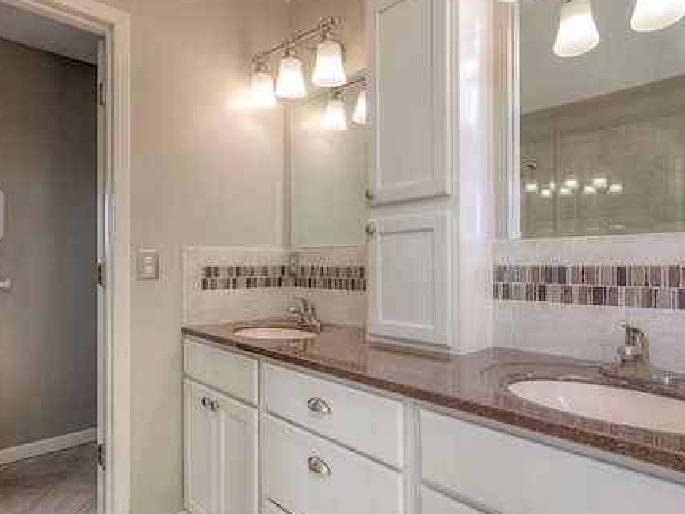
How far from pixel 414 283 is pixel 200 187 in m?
1.05

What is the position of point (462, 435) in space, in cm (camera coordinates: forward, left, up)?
(86, -23, -35)

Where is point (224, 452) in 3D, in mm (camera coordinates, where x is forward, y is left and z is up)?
(1568, 414, -687)

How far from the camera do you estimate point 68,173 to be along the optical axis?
108 inches

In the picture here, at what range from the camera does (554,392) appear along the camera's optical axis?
1046mm

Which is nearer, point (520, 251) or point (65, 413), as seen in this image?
point (520, 251)

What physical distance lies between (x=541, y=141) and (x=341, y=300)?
39.8 inches

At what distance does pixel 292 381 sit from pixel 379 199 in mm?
642

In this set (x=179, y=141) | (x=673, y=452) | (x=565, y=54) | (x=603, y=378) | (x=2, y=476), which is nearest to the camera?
(x=673, y=452)

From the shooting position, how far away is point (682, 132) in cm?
107

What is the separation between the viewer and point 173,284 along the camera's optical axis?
183 cm

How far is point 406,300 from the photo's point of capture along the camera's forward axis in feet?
4.60

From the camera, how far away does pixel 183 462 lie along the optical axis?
1828mm

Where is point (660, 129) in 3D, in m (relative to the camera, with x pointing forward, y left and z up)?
(1.10, -0.78, 0.31)

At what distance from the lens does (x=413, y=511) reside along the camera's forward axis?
96cm

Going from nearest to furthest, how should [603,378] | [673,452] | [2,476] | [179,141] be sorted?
[673,452]
[603,378]
[179,141]
[2,476]

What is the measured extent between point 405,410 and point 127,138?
1420mm

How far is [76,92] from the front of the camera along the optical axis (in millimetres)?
2786

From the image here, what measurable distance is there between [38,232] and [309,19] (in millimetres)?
1942

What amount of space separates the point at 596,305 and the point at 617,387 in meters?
0.25

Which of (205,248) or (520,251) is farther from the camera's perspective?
(205,248)

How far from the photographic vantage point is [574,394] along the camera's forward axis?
3.41 ft

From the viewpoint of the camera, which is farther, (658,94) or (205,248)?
(205,248)
